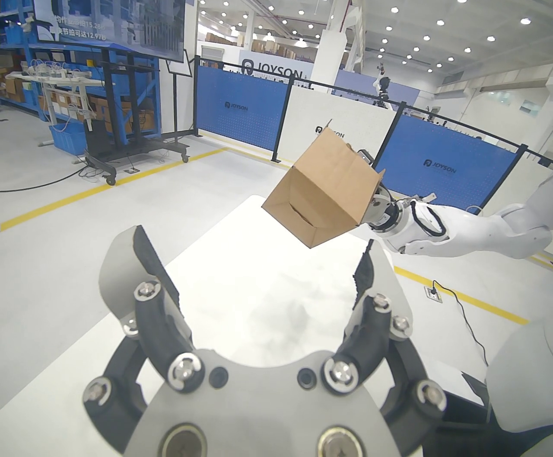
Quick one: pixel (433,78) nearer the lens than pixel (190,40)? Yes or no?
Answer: No.
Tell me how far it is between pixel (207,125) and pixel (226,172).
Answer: About 1.48m apart.
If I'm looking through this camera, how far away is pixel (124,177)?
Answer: The depth is 2.01m.
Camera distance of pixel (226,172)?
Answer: Around 2.58m.
